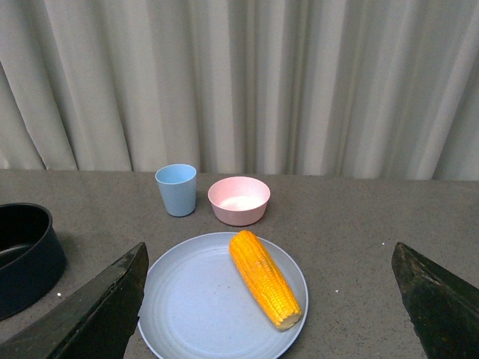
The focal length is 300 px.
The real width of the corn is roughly 4.8 centimetres.
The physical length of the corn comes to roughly 15.0 centimetres.
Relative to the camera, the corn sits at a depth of 38.5 centimetres.
